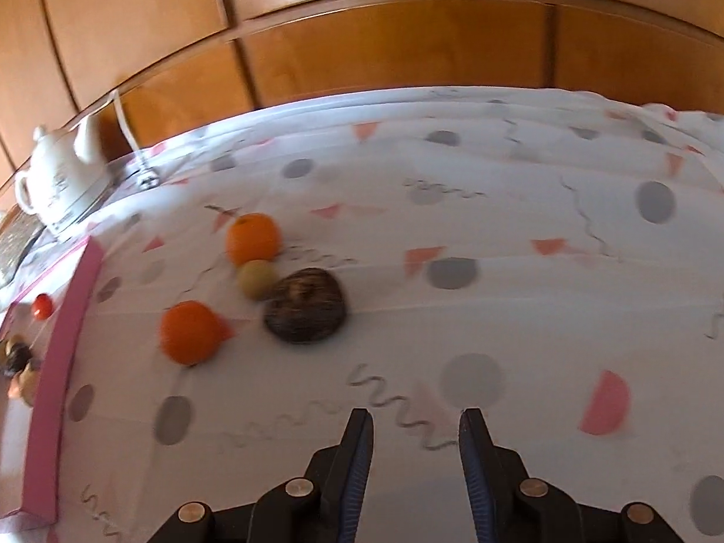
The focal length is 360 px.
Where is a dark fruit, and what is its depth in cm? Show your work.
Position in the image: (306, 307)
Opposite edges: (265, 326), (343, 290)
Apparent size = sqrt((343 - 265)^2 + (326 - 290)^2) = 86 px
Physical size: about 4.6 cm
Distance = focal length * physical size / apparent size = 360 * 4.6 / 86 = 19.3 cm
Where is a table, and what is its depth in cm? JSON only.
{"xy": [541, 294], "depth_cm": 19.5}
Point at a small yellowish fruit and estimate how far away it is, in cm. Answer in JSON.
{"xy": [256, 279], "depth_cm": 20.4}
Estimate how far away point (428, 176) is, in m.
0.283
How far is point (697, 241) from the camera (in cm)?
19.1
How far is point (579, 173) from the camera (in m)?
0.224
